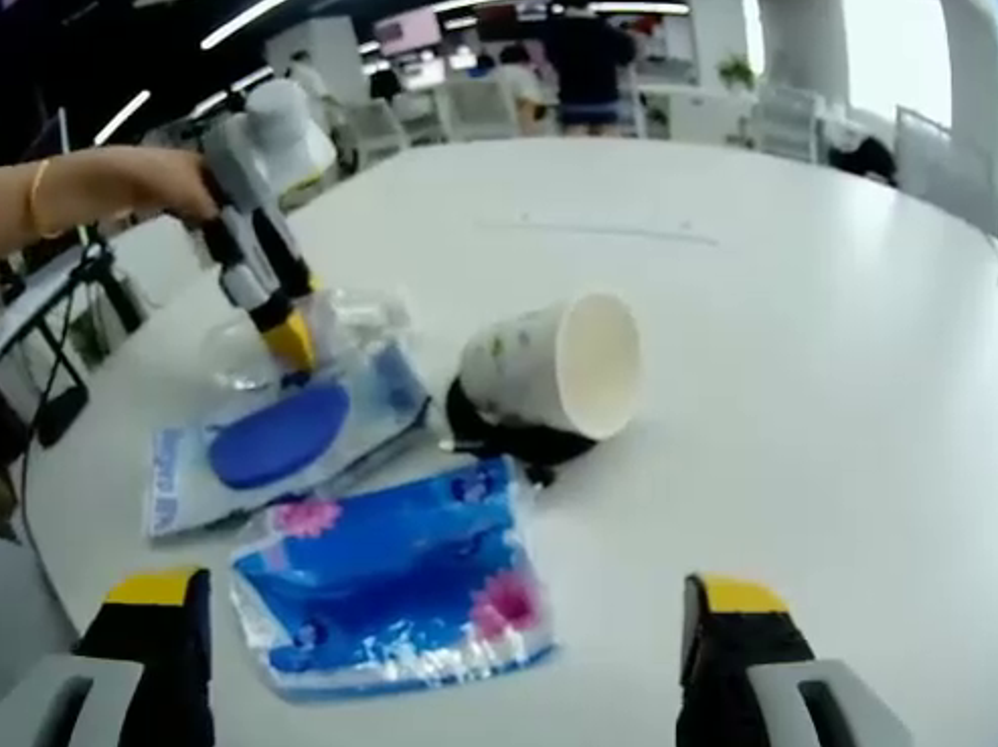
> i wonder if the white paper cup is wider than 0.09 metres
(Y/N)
N
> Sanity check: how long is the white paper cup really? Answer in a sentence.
At its longest, the white paper cup measures roughly 0.089 metres.
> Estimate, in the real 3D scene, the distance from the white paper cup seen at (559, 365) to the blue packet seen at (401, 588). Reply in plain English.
Straight-line distance, the white paper cup seen at (559, 365) to the blue packet seen at (401, 588): 0.115 metres.
